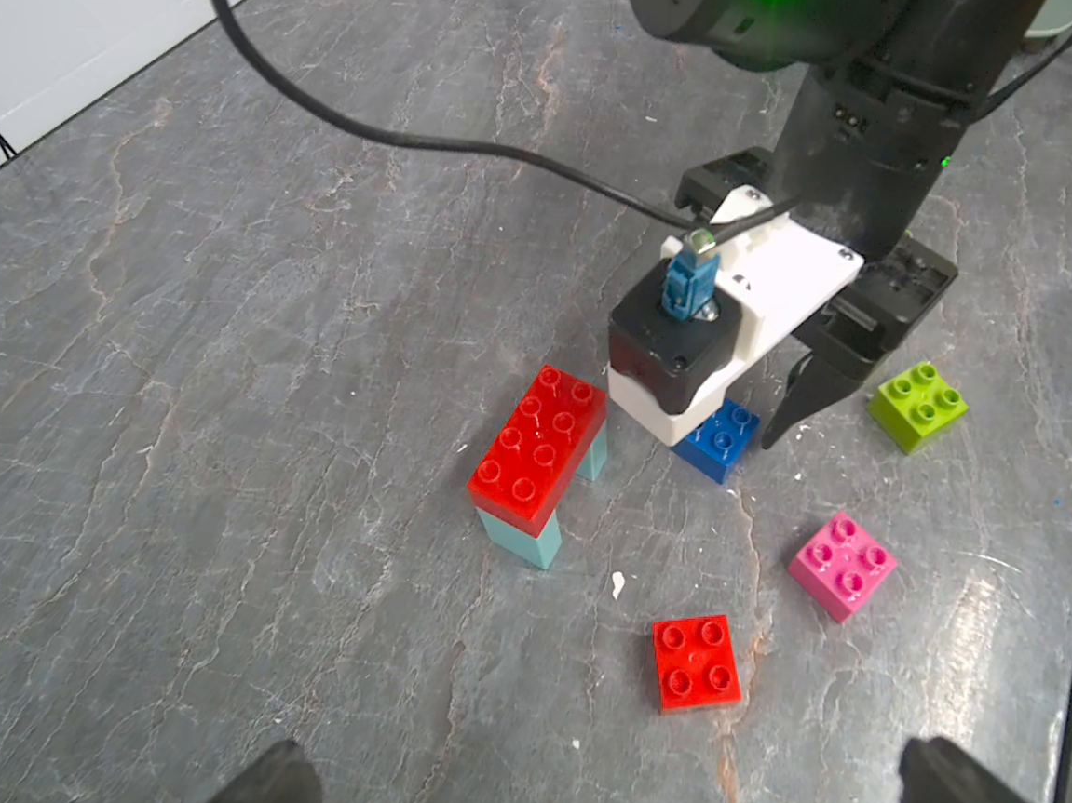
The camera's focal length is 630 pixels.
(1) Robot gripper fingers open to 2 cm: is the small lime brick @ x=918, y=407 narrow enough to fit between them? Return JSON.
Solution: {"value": false}
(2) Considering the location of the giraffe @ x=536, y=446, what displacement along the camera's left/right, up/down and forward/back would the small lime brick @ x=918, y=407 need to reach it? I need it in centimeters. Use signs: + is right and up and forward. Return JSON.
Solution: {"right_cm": -18.2, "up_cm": -1.6, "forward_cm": -4.5}
